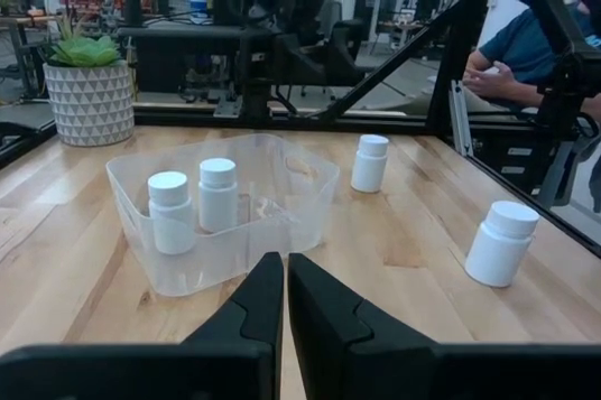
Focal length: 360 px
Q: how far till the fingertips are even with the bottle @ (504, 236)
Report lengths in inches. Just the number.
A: 7.5
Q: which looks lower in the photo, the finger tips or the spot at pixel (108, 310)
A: the spot at pixel (108, 310)
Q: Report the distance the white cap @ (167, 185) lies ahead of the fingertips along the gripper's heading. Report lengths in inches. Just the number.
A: 8.1
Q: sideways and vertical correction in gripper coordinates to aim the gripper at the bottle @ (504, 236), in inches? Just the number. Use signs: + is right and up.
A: (+8.2, -3.0)
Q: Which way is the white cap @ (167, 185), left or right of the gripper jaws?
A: left
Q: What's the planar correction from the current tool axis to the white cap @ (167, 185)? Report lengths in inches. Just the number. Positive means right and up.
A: (-3.3, -1.4)
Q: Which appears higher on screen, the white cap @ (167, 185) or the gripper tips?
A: the white cap @ (167, 185)
